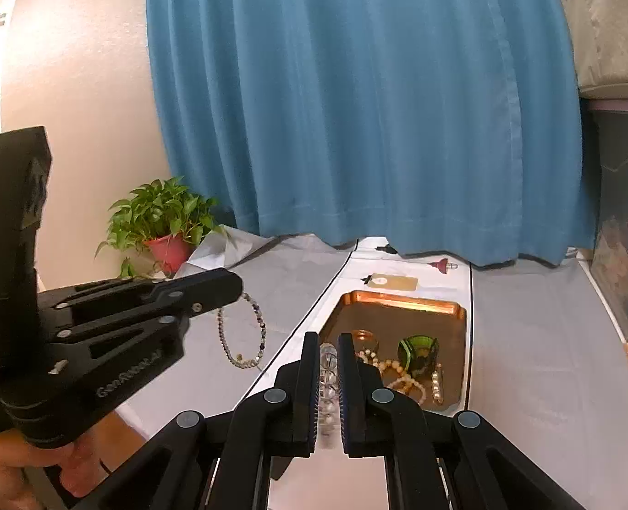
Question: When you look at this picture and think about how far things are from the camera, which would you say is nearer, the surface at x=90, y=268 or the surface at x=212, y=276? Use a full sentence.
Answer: Of the surface at x=90, y=268 and the surface at x=212, y=276, the lower depth value goes to the surface at x=212, y=276.

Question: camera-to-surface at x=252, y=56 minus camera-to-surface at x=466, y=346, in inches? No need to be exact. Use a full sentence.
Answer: Subtracting the depth of the surface at x=466, y=346 from that of the surface at x=252, y=56 gives 9 inches.

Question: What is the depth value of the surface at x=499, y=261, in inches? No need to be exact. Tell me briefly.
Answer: The depth of the surface at x=499, y=261 is 22 inches.

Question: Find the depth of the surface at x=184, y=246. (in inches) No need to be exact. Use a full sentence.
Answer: From the lens, the surface at x=184, y=246 is about 32 inches away.

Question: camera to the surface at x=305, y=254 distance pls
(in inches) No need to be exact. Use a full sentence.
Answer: Relative to the camera, the surface at x=305, y=254 sits at a depth of 33 inches.

